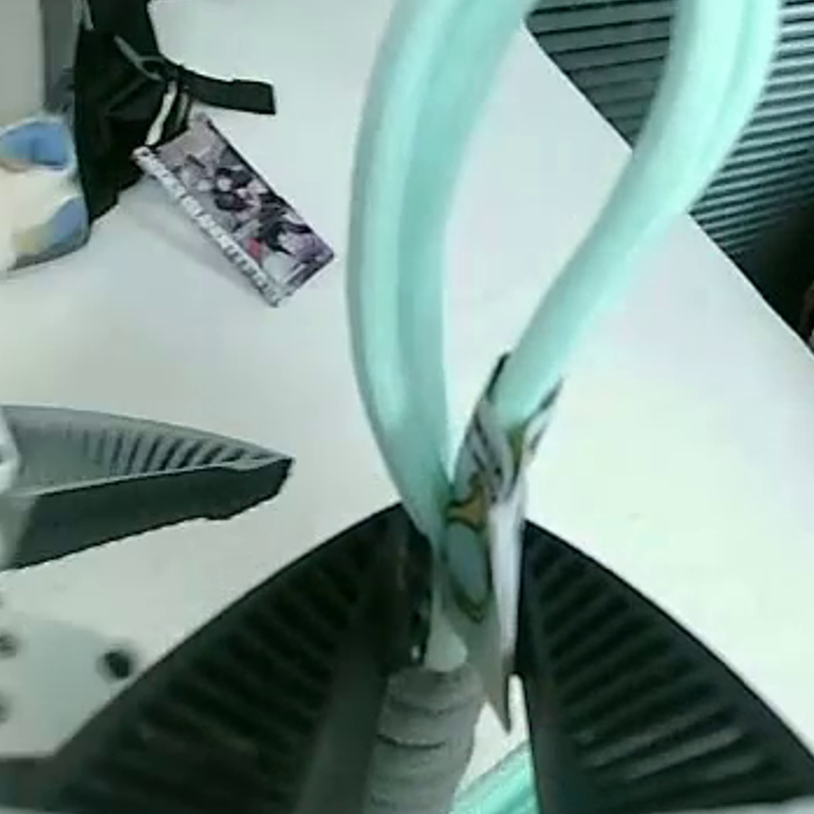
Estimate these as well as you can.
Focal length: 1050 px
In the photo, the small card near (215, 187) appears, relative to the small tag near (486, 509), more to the left.
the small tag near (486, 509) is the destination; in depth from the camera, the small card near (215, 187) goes closer
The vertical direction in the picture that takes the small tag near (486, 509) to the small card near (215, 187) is up.
